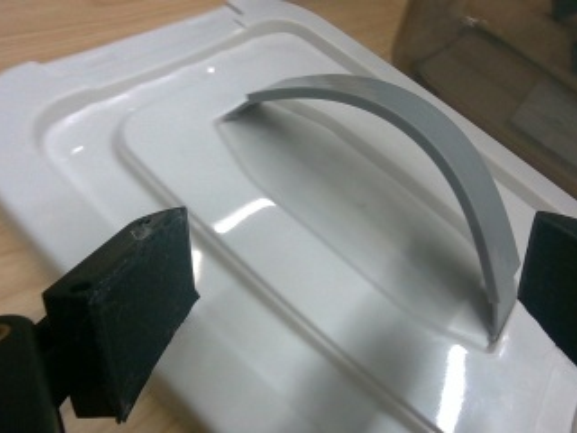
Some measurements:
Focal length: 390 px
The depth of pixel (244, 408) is 10.1 centimetres.
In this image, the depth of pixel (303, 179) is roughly 14.6 centimetres.
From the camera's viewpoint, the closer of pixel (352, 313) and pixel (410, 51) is pixel (352, 313).
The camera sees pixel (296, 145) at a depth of 15.8 centimetres.
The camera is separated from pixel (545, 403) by 12.0 centimetres.
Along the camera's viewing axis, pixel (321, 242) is 13.6 centimetres out.
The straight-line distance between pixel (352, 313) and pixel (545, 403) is 7.0 centimetres.
